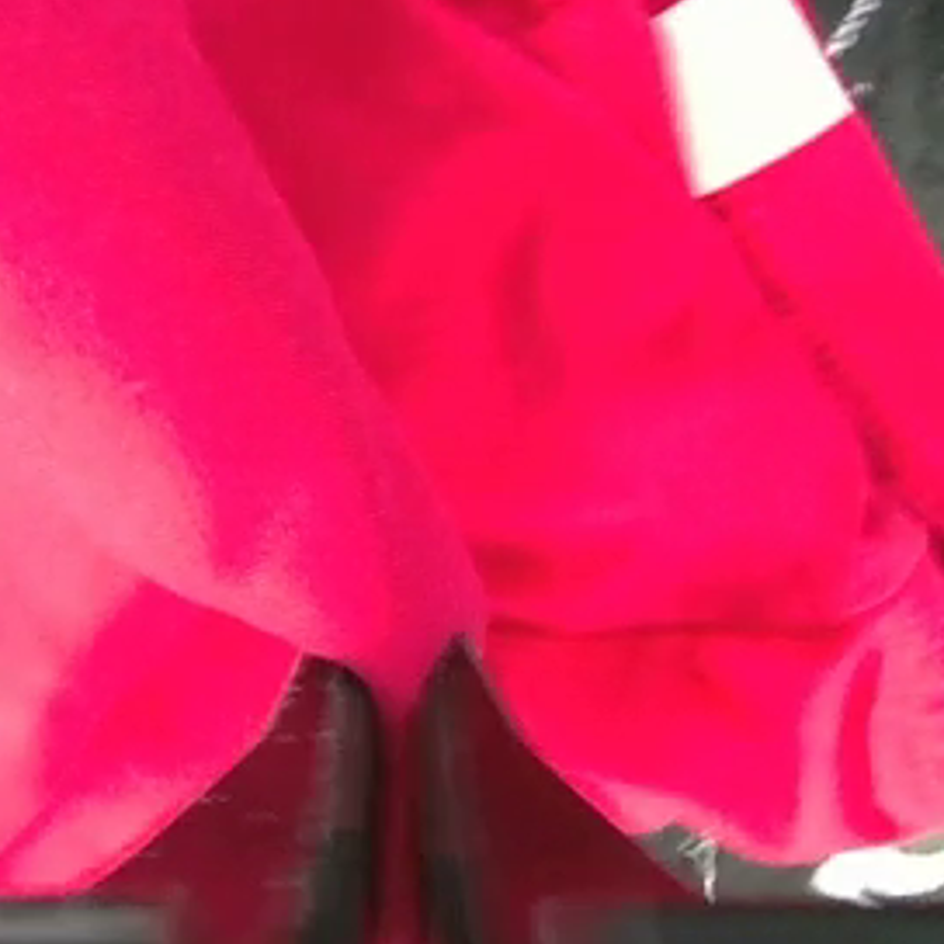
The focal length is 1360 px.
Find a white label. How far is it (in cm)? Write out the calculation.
Location: (758, 91)
Endpoints: (673, 108), (814, 32)
Span in the image = sqrt((814 - 673)**2 + (108 - 32)**2) = 160 px
Real span ~ 2.3 cm
Distance = focal length * real span / span in the image = 1360 * 2.3 / 160 = 19.5 cm
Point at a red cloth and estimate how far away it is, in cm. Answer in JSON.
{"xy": [133, 258], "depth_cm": 11.9}
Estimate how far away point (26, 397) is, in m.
0.120
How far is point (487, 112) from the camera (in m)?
0.193
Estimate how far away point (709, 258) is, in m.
0.202
